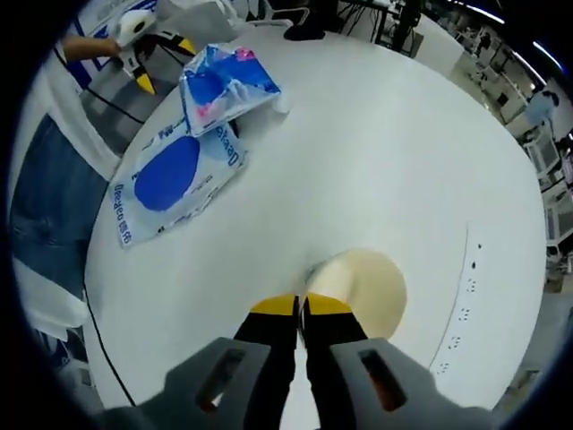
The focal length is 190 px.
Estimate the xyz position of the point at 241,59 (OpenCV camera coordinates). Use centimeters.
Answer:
(-7.3, -19.7, 18.1)

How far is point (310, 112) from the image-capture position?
23.4 cm

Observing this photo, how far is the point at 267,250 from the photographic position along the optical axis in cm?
18.0

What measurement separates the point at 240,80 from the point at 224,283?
0.22 metres

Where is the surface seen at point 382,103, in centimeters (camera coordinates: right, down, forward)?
(13.8, -17.1, 24.7)

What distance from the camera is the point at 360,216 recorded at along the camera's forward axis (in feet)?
0.63

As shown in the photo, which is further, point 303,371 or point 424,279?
point 424,279

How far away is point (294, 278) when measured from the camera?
17.3cm

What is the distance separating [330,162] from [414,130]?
15.9 cm

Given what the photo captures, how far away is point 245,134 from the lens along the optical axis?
8.72 inches

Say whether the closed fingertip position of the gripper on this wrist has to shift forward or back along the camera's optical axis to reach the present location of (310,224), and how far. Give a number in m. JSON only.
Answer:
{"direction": "forward", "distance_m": 0.061}

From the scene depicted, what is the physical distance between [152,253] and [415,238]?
1.022 feet

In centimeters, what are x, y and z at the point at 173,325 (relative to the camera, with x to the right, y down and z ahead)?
(-14.2, 13.3, 15.1)

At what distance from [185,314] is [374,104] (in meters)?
0.38

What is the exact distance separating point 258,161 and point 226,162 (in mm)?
43

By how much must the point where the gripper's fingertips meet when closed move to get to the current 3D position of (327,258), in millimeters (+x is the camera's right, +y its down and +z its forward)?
(18, -8, 51)

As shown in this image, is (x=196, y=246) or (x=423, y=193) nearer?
(x=196, y=246)

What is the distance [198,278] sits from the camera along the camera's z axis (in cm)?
17.0

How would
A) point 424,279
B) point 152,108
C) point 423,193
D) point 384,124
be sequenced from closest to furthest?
point 424,279 < point 423,193 < point 384,124 < point 152,108

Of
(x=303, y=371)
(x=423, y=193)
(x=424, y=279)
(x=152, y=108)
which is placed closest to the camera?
(x=303, y=371)

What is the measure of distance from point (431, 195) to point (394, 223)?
7.7 centimetres

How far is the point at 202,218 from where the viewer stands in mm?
189

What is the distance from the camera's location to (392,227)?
188 millimetres

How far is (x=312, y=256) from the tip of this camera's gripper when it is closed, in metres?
0.05

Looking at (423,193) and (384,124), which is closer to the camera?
(423,193)

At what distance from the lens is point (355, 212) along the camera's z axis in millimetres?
193

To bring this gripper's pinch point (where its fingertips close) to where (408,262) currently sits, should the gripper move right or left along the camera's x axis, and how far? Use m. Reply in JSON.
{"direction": "right", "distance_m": 0.111}
